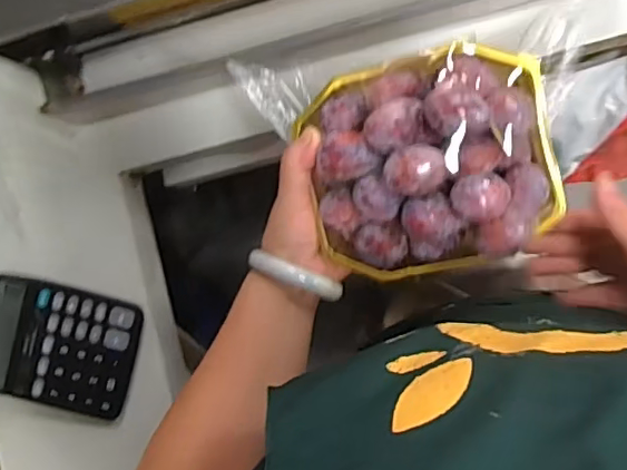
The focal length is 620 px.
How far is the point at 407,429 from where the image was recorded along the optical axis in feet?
0.862

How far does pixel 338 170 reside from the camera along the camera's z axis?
0.395 metres

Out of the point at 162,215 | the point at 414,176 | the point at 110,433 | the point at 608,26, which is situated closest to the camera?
the point at 414,176

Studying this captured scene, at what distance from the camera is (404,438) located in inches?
10.27

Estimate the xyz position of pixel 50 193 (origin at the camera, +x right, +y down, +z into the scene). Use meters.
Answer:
(-0.262, -0.042, 0.612)

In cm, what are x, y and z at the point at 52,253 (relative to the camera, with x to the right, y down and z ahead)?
(-26.1, 1.8, 61.4)

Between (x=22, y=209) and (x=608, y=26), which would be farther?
(x=22, y=209)

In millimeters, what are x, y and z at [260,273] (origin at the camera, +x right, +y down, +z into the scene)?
(-39, 28, 447)

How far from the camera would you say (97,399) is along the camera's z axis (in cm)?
59.8

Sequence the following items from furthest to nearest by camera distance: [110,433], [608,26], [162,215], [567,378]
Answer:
1. [162,215]
2. [110,433]
3. [608,26]
4. [567,378]

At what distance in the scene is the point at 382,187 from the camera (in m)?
0.391

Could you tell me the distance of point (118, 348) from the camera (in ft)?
1.941

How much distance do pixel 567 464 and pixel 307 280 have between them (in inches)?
9.30

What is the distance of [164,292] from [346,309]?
0.566 metres

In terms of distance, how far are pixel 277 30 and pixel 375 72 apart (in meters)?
0.158

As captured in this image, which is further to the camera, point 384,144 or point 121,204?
point 121,204

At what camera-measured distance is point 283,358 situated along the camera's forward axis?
439mm

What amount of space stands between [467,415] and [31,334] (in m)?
0.477

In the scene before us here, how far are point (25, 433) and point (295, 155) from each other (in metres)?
0.433

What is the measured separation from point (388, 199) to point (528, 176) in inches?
3.38

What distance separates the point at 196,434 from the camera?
16.17 inches

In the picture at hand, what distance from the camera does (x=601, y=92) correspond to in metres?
0.643
